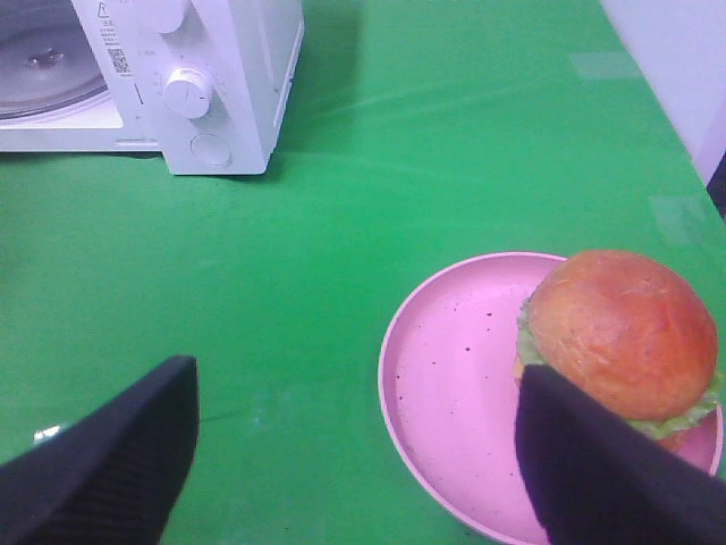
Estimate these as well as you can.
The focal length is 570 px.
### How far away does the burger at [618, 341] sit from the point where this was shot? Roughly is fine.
31 cm

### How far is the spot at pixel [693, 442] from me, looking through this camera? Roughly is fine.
35 cm

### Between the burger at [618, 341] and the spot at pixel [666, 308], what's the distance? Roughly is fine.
3 cm

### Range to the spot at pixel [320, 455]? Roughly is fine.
36 cm

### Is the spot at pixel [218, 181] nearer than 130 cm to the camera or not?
yep

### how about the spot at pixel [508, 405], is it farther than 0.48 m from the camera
nope

